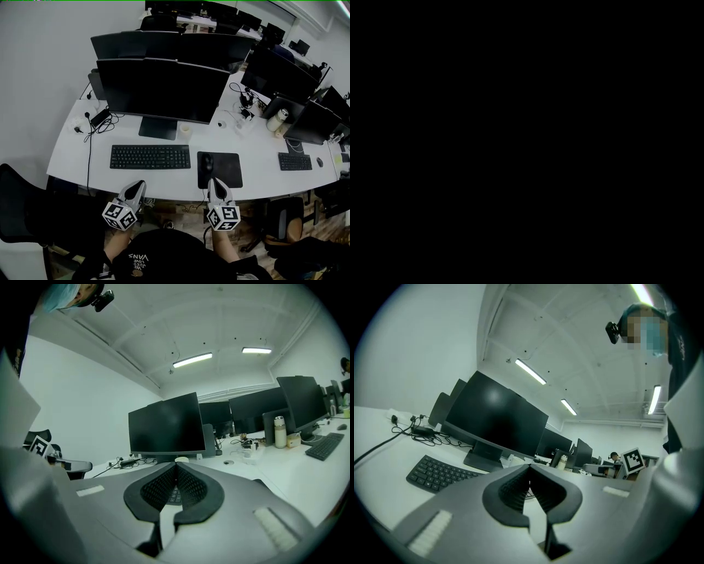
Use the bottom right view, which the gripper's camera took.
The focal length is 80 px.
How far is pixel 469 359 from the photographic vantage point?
170.2cm

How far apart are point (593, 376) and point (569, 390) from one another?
1.182 m

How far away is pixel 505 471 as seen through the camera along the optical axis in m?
0.079

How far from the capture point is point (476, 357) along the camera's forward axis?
2.008m

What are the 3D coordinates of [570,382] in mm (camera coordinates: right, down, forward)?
(1627, -1595, 2833)

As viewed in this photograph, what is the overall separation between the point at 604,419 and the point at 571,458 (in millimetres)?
3918

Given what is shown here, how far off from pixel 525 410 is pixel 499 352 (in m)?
3.589

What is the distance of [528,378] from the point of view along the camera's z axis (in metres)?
3.491

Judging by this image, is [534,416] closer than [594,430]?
Yes

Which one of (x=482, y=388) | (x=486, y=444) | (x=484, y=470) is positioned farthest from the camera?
(x=486, y=444)

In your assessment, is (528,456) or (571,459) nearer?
(528,456)

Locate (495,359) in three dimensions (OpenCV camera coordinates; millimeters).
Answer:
(-1498, -2792, 2927)

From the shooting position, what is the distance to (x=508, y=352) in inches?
97.07

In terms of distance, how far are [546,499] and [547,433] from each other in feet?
3.615

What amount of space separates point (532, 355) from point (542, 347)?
0.462 metres

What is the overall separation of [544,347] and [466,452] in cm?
309.0

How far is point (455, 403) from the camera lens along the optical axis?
1.016ft

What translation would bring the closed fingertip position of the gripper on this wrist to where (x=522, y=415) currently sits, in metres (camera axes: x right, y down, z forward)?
(-0.046, -0.100, 0.369)

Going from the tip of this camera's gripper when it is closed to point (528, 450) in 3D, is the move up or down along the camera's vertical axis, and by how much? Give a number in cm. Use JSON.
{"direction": "down", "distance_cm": 11.6}

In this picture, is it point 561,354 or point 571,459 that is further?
point 561,354

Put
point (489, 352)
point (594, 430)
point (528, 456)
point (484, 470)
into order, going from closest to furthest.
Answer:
point (484, 470)
point (528, 456)
point (489, 352)
point (594, 430)

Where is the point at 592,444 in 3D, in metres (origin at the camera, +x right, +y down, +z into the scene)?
(2.969, 0.961, 3.245)

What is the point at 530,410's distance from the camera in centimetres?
50.9

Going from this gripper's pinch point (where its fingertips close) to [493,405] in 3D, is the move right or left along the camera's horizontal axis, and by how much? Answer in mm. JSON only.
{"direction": "left", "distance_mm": 190}

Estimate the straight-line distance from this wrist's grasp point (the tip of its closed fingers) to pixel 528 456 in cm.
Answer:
40.8

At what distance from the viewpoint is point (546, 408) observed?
4345 mm

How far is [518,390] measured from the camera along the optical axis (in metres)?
3.621
